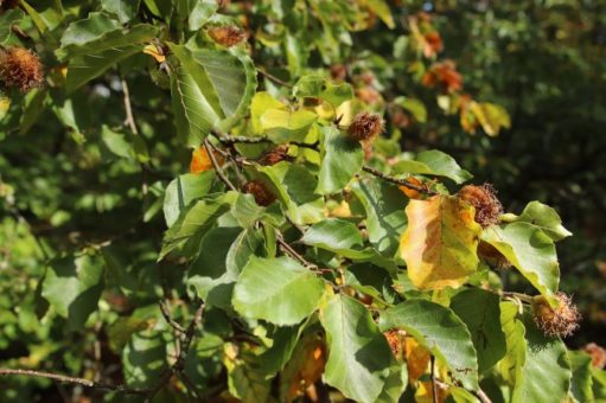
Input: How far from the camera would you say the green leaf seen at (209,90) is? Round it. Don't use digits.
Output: Sixty-three centimetres
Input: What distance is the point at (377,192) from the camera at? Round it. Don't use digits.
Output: Sixty-eight centimetres
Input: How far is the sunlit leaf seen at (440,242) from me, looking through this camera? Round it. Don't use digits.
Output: Sixty-two centimetres
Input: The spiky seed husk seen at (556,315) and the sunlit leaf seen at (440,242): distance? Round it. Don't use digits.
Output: Ten centimetres
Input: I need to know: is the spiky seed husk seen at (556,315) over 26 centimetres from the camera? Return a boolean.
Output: True
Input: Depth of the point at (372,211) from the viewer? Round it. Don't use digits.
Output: Sixty-six centimetres
